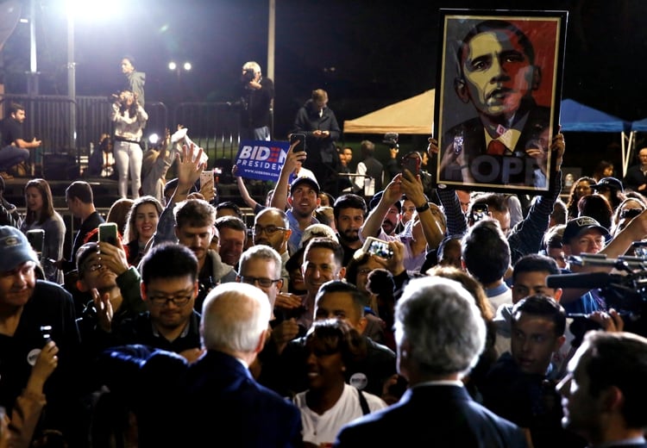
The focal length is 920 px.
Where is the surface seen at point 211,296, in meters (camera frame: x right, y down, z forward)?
(-0.42, 0.28, 3.49)

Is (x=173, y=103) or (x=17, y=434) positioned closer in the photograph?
(x=17, y=434)

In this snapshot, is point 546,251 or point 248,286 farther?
point 546,251

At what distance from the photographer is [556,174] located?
6363mm

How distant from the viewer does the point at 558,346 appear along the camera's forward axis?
445cm

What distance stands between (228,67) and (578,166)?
10128mm

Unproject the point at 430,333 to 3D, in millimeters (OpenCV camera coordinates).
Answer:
(354, 365, 3068)

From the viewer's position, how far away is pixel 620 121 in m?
19.0

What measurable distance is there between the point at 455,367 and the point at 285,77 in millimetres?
23608

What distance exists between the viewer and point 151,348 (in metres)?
3.91

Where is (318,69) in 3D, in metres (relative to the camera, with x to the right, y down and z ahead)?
(-0.13, -4.40, 26.27)

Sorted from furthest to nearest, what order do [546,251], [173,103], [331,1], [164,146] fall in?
[331,1] > [173,103] > [164,146] > [546,251]

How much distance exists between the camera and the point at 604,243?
6.89m

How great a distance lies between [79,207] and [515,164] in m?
4.83

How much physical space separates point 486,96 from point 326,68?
66.0ft

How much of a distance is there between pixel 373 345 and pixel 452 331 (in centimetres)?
146

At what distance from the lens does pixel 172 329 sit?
14.3 feet

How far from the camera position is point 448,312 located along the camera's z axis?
3088mm

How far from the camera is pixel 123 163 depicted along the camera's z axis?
617 inches

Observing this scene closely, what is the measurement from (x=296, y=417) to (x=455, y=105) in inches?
144

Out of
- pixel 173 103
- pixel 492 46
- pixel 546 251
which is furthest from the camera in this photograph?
pixel 173 103

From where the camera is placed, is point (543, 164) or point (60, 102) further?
point (60, 102)

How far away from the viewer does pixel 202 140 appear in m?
17.9
